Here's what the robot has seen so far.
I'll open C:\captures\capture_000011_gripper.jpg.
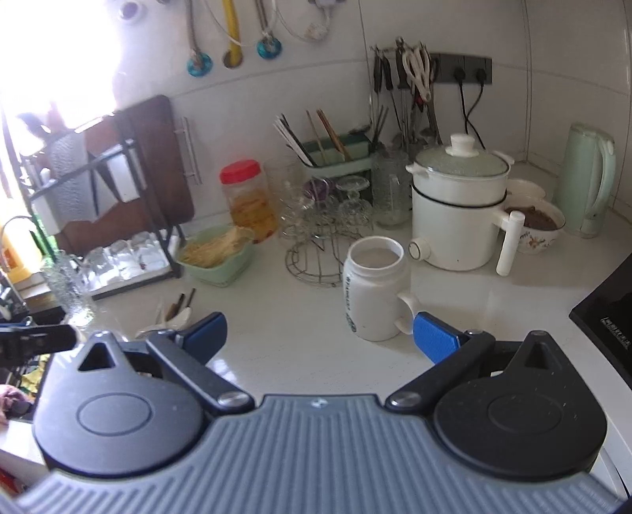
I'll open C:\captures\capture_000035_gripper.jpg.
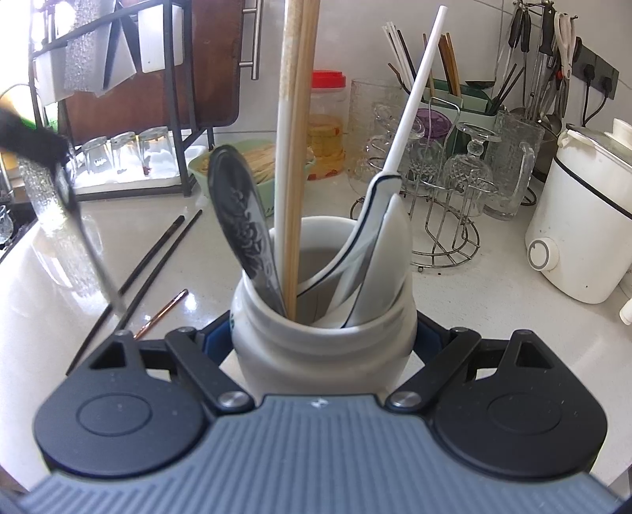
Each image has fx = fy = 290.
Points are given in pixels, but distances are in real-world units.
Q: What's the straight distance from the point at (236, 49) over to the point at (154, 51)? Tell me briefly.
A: I get 13.9 centimetres.
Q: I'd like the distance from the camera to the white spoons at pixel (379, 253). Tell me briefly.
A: I'd say 8.1 centimetres.
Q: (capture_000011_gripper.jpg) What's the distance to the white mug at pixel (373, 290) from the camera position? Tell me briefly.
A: Close to 33.9 centimetres.
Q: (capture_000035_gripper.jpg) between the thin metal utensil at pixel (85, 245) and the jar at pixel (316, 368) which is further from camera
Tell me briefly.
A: The thin metal utensil is the more distant one.
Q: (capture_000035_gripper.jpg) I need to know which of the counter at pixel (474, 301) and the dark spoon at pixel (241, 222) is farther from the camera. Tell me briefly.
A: Probably the counter.
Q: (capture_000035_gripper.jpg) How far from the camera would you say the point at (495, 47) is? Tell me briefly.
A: Depth: 39.2 centimetres.
